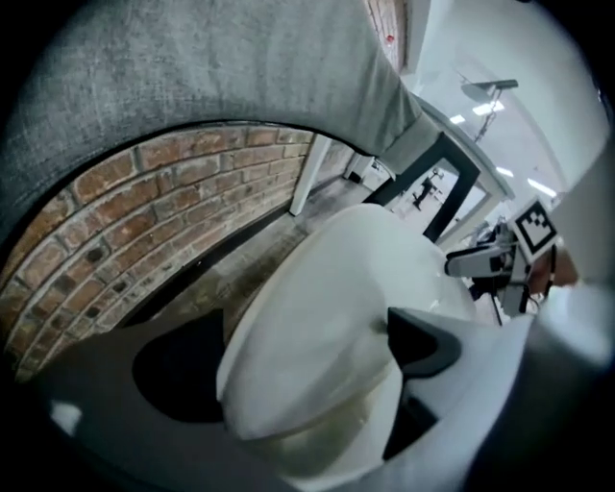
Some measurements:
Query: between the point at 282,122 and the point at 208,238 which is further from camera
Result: point at 208,238
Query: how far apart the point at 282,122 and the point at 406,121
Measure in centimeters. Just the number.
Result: 18.6
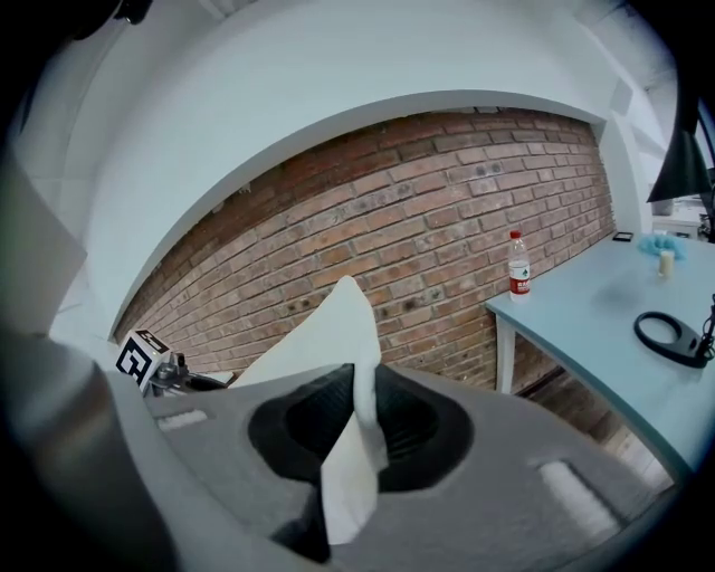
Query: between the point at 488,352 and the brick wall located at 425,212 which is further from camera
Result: point at 488,352
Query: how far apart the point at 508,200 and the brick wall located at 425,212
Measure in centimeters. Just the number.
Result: 33.5
